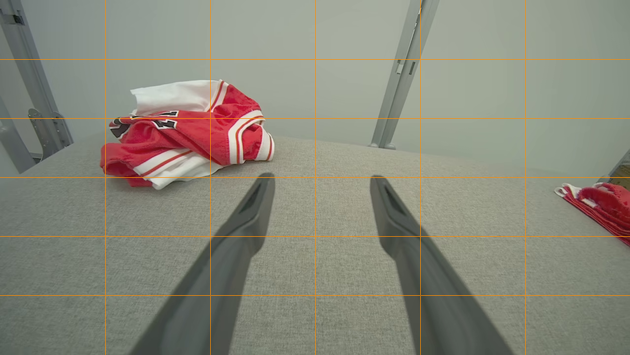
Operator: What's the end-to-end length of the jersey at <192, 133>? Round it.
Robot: 20 centimetres.
